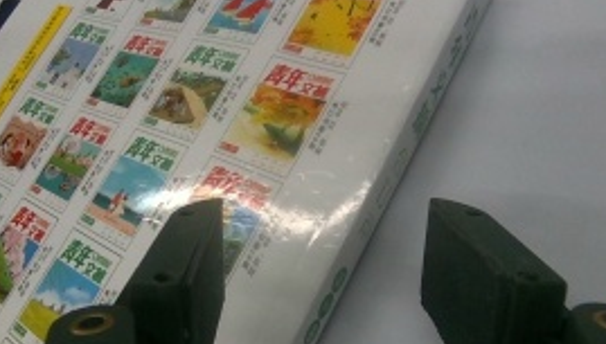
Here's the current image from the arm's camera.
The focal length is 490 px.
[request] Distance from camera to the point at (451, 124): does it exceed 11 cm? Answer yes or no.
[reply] yes
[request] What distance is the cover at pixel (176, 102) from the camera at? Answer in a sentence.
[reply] The z-distance from the camera to the cover at pixel (176, 102) is 16.2 cm.
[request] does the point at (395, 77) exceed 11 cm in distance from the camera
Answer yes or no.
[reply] yes
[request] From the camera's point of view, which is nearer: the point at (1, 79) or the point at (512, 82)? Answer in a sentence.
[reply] Of the point at (1, 79) and the point at (512, 82), the camera is closer to the point at (512, 82).
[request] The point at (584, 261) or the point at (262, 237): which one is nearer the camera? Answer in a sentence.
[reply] Out of the point at (584, 261) and the point at (262, 237), closest to the camera is the point at (584, 261).
